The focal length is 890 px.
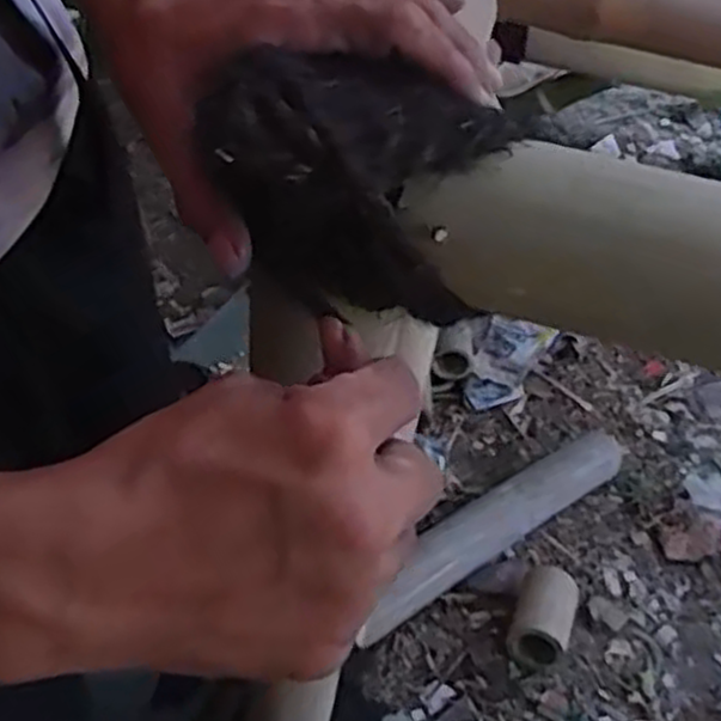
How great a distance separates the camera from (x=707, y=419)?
54.03 inches

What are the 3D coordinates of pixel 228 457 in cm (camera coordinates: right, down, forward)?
(-3.6, 2.6, 24.7)

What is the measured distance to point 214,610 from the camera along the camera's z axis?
0.248 m

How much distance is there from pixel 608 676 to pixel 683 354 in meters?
0.888

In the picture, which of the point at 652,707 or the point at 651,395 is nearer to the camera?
the point at 652,707

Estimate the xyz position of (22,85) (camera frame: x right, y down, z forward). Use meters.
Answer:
(-0.154, -0.125, 0.401)

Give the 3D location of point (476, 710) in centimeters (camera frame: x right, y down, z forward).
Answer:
(13.5, 40.1, 106.6)

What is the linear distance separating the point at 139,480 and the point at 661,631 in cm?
104.6

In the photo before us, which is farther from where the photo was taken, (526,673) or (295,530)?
(526,673)

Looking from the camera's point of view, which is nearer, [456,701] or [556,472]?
[456,701]

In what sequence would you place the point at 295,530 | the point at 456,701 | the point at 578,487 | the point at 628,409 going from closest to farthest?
the point at 295,530, the point at 456,701, the point at 578,487, the point at 628,409

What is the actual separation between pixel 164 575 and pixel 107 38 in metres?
0.212

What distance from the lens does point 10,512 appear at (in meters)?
0.239

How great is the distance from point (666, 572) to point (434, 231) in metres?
1.023

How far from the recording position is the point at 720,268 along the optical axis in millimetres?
305

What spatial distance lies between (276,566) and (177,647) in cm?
3.5

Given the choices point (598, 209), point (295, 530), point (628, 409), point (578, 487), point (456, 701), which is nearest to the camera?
point (295, 530)

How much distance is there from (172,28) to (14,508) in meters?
0.194

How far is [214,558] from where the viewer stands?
24.5cm

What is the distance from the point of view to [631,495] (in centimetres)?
126.7

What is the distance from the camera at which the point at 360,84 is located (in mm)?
316

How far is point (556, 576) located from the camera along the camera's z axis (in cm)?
111.3

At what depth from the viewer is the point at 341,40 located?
0.322 meters
